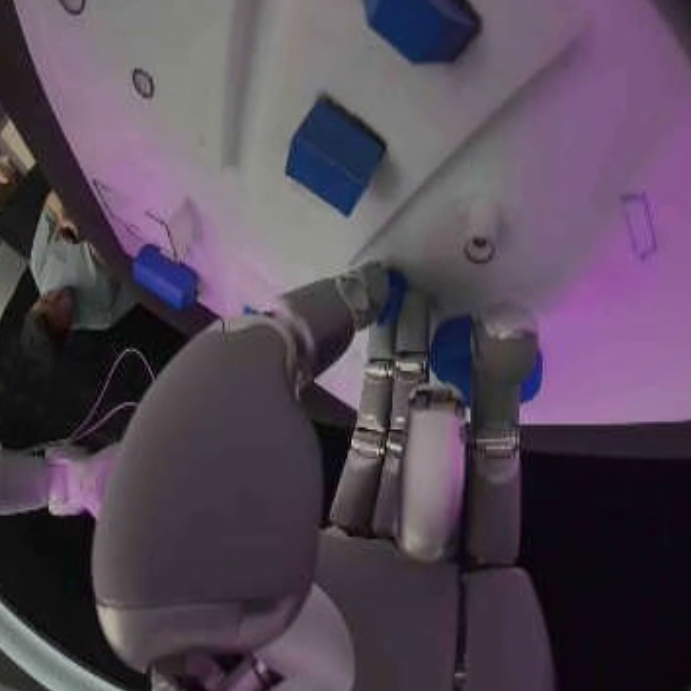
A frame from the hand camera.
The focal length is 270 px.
1. Of the spot at pixel <418, 297> and the spot at pixel <432, 116>, which has the smaller depth? Return JSON.
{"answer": "spot at pixel <432, 116>"}
2. Which lies at a shorter distance from the camera: the spot at pixel <223, 114> or the spot at pixel <231, 172>? Return JSON.
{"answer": "spot at pixel <223, 114>"}
3. How far apart are the spot at pixel <418, 297> and the spot at pixel <446, 237> in real space, point to point? (in m) Return JSON.
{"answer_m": 0.032}
4. For this image, determine the depth of the spot at pixel <442, 252>. (in m) Return JSON.
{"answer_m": 0.099}
5. Is it more than 0.04 meters from the camera to the spot at pixel <446, 237>? Return JSON.
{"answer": true}
6. From the camera, how far is the spot at pixel <219, 243>? (in m) Return JSON.
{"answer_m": 0.162}
7. Could you tell me how far apart the spot at pixel <442, 252> and the spot at pixel <223, 114> really are? (in m) Return JSON.
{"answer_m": 0.089}
